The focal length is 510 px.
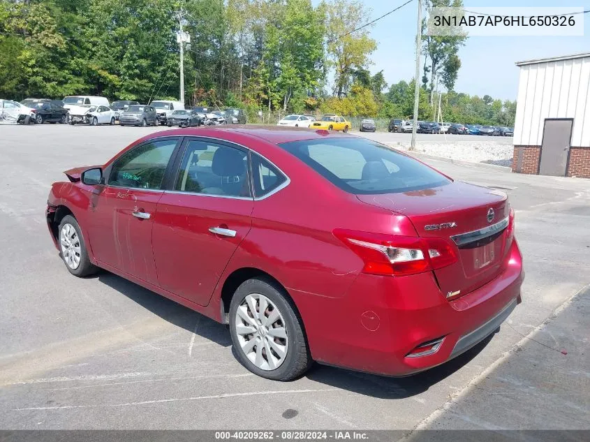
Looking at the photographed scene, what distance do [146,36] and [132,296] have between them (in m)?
52.1

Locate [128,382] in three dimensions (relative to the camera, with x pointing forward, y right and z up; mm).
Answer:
(3488, -1148, -1109)

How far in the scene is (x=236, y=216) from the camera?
3.51 m

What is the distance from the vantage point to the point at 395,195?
3.26 meters

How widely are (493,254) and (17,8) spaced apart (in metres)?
55.0

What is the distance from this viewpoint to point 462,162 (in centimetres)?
2108

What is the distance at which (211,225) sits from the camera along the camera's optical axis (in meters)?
3.67

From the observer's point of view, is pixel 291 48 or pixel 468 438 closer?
pixel 468 438

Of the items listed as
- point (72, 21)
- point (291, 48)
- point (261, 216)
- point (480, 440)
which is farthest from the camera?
point (291, 48)

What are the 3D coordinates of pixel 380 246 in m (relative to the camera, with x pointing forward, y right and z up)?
(2.84, 0.48, -0.14)

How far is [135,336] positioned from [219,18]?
61740 millimetres

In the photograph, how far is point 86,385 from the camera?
11.4ft

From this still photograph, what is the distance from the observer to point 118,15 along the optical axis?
166 feet

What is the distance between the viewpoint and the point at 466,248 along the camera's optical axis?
3.12 metres

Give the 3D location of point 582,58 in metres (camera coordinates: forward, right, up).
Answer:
(16.86, 9.56, 5.41)

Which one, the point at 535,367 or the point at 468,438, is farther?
the point at 535,367

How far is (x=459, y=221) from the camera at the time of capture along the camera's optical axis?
3064 millimetres

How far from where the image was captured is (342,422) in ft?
9.86

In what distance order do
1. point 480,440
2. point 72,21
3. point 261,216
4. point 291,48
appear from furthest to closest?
point 291,48 > point 72,21 > point 261,216 > point 480,440

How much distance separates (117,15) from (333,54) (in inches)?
1257

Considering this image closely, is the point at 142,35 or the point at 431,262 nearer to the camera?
the point at 431,262

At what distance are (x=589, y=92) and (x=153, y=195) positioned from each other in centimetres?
1734

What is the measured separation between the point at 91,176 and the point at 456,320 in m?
3.74
